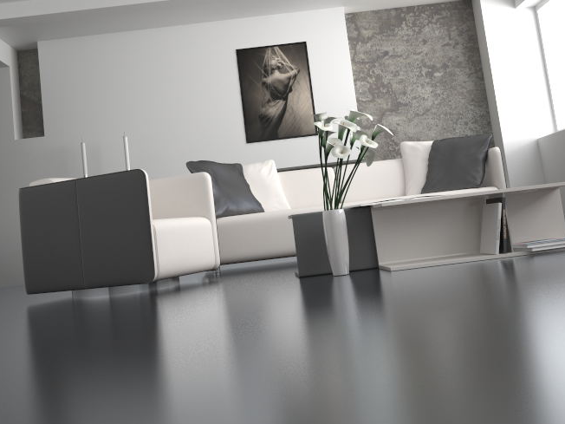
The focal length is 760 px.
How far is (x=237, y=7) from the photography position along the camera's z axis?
7481 millimetres

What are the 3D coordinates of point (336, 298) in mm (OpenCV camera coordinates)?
(178, 283, 2585)

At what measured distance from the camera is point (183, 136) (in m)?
7.84

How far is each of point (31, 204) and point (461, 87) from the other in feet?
17.3

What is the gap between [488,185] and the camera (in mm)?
5738

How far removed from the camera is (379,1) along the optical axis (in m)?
7.89

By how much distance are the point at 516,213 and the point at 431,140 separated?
436cm

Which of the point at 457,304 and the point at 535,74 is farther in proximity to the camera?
the point at 535,74

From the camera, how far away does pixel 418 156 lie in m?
6.04

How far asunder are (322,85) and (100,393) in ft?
22.2

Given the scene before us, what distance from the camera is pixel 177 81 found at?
7.86 m

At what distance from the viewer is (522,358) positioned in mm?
1257

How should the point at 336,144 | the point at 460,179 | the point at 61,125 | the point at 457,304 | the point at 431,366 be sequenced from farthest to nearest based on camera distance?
the point at 61,125, the point at 460,179, the point at 336,144, the point at 457,304, the point at 431,366

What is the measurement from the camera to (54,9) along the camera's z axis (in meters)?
6.52

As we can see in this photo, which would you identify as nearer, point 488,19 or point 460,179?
point 460,179

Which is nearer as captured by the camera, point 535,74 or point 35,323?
point 35,323

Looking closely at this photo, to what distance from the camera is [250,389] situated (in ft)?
4.11

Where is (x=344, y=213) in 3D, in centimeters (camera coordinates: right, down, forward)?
(30, 0, 371)

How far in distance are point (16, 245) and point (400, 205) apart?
512 centimetres

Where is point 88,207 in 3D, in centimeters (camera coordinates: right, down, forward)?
(-107, -3, 422)

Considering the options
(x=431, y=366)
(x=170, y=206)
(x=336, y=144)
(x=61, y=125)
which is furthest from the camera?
(x=61, y=125)

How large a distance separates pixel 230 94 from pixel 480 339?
6.62m

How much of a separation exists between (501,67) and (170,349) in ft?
22.6
